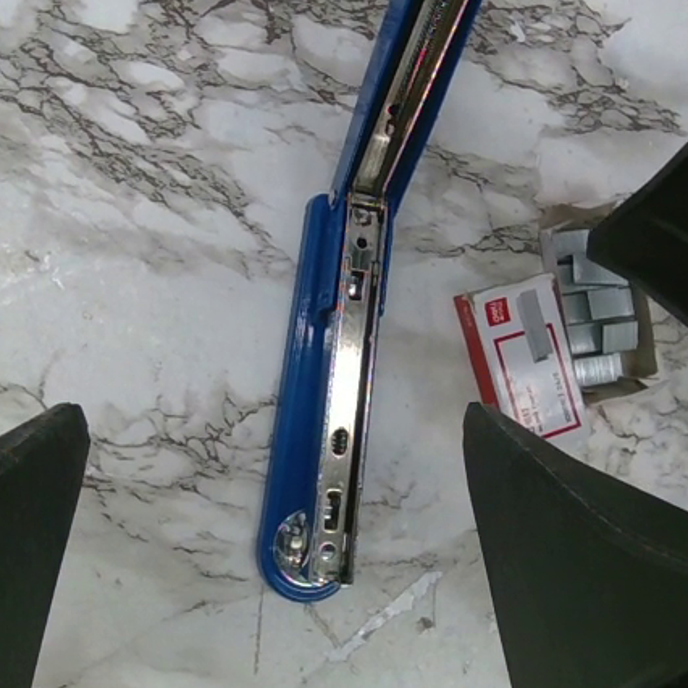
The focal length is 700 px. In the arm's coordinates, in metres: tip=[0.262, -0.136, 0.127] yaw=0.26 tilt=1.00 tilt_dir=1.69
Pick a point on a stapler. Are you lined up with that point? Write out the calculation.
Stapler: pixel (307, 536)
Where the gripper would land if lowered straight down: (214, 415)
Gap right in the image ≈ 0.031 m
Gap up in the image ≈ -0.042 m
Image right, in the arm's axes = (cos(yaw), sin(yaw)) = (cos(0.26), sin(0.26)) = (0.966, 0.257)
Image up, in the arm's axes = (-sin(yaw), cos(yaw)) = (-0.257, 0.966)
Move = gap right × image right + gap up × image up = 0.031 × (0.966, 0.257) + (-0.042) × (-0.257, 0.966) = (0.041, -0.033) m
New position = tip + move = (0.262, -0.136) + (0.041, -0.033) = (0.303, -0.169) m
Distance to move = √(0.041² + (-0.033)²) = 0.053 m
Lined up (within 0.02 m)? 0.053 ≥ 0.02, so no
